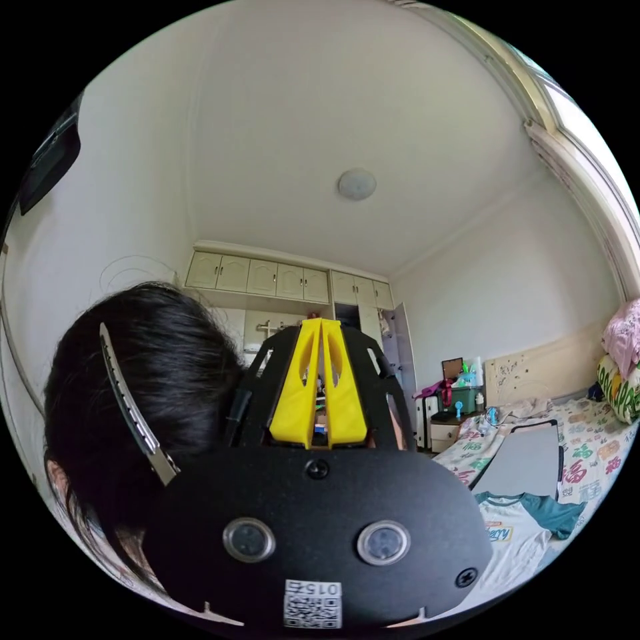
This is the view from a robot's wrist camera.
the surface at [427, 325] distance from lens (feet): 13.9
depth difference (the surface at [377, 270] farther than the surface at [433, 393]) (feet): 5.9
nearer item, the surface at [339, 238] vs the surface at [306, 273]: surface at [339, 238]
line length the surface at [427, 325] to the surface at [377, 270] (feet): 6.9
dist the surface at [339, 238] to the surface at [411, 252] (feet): 6.5
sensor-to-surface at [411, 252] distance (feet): 14.4
